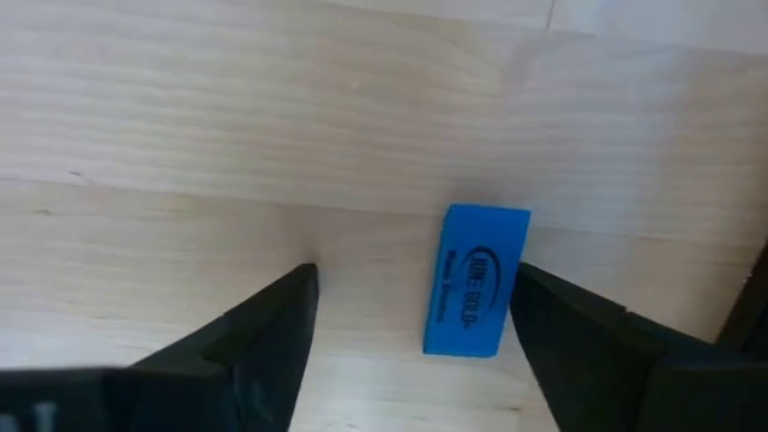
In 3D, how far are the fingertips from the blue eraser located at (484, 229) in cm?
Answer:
2.6 cm
